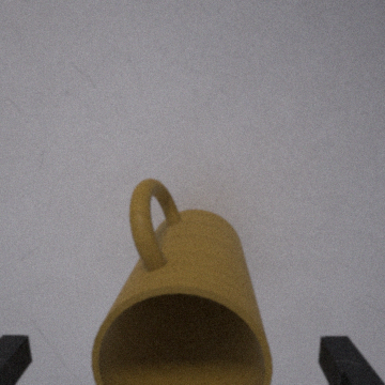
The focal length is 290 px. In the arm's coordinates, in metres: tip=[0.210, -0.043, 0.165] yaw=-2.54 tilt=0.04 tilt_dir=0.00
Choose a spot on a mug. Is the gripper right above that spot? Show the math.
Mug: pixel (181, 321)
Going straight down, the gripper lands at: (195, 226)
Offset right in the image ≈ -0.009 m
Offset up in the image ≈ -0.058 m
Image right, in the arm's axes = (cos(yaw), sin(yaw)) = (cos(-2.54), sin(-2.54)) = (-0.824, -0.566)
Image up, in the arm's axes = (-sin(yaw), cos(yaw)) = (0.566, -0.824)
Move = offset right × image right + offset up × image up = -0.009 × (-0.824, -0.566) + (-0.058) × (0.566, -0.824) = (-0.025, 0.053) m
Target = tip + move = (0.210, -0.043) + (-0.025, 0.053) = (0.185, 0.010) m
Distance to move = √((-0.025)² + 0.053²) = 0.059 m
Lined up (within 0.02 m)? 0.059 ≥ 0.02, so no
